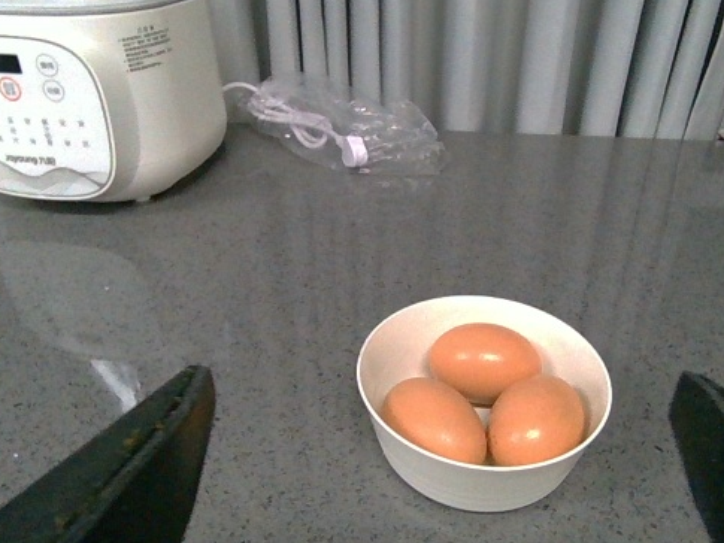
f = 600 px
How much distance separates the camera from point (x=597, y=197)? Reply in plain English.
=> The photo places point (x=597, y=197) at a depth of 54.9 cm.
What depth does the camera see point (x=515, y=521) at? Reply in plain English.
=> Judging by eye, point (x=515, y=521) is 26.2 cm from the camera.
Which is farther from the spot the photo was taken from, point (x=445, y=287) or the white bowl at (x=479, y=478)? Reply in plain English.
=> Looking at point (x=445, y=287) and the white bowl at (x=479, y=478), the one further back is point (x=445, y=287).
distance camera point (x=451, y=527)
Reply in plain English.
=> From where the picture was taken, point (x=451, y=527) is about 26.1 cm away.
Which of these two is further from the camera: point (x=250, y=500), point (x=497, y=322)? Reply in plain English.
=> Of the two, point (x=250, y=500) and point (x=497, y=322), the farther is point (x=497, y=322).
Depth of point (x=579, y=288) from the viewer? Reply in plain English.
=> In camera coordinates, point (x=579, y=288) has a depth of 41.8 cm.
